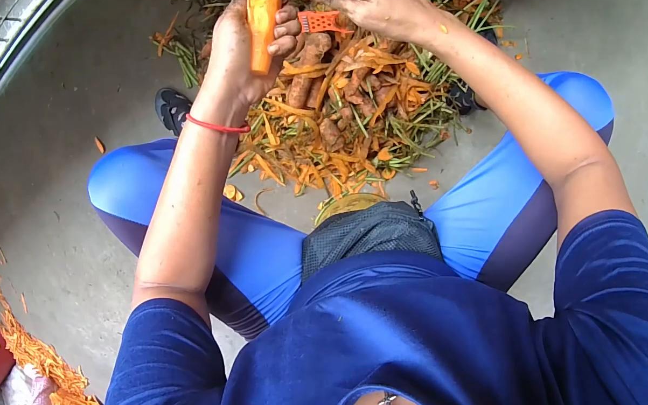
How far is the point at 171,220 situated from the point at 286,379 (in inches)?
7.26

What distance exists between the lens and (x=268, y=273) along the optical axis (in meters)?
0.430

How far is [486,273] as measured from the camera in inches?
15.92

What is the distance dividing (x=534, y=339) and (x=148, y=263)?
33.2cm

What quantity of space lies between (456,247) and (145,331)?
385 mm

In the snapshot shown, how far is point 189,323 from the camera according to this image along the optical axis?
251 millimetres

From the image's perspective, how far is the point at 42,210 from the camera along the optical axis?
899 millimetres

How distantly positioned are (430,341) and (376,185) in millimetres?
663

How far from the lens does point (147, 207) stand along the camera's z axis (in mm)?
314

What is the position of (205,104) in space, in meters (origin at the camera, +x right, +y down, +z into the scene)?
(-0.106, -0.089, 0.277)

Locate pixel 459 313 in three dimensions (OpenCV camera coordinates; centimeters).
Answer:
(10.0, 8.1, 21.9)

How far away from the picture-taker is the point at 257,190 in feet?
2.800

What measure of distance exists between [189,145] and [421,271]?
282mm

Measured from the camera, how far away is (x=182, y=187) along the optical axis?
292 millimetres

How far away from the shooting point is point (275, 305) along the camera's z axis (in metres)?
0.424

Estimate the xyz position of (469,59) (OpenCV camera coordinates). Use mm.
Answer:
(139, -132, 268)

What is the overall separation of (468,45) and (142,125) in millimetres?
835

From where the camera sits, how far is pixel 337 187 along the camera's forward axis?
0.849m
